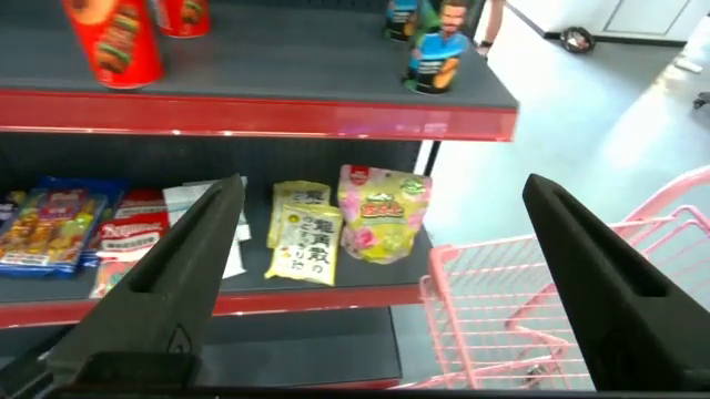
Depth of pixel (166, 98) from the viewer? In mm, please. 380 mm.
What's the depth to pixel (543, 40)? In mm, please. 3388 mm.
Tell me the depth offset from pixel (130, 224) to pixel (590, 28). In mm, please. 2914 mm.
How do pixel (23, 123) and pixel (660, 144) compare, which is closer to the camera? Pixel (23, 123).
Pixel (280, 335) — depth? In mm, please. 1022 mm.
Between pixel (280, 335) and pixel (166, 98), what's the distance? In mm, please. 802 mm.
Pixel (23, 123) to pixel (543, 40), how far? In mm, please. 3928 mm.
